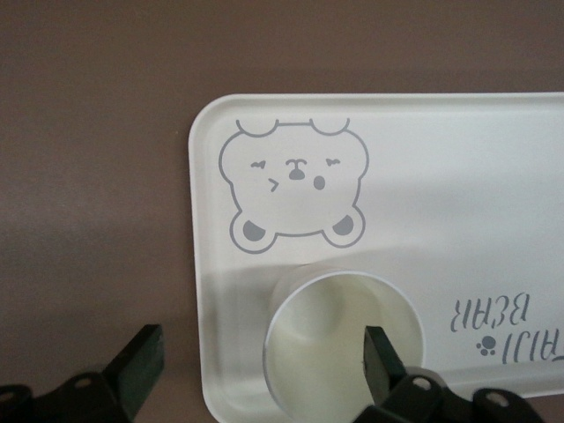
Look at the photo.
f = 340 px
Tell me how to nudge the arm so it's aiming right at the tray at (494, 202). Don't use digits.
Right by one hundred sixty-seven millimetres and up by sixty-four millimetres.
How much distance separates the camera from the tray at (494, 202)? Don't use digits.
Two hundred fifty-four millimetres.
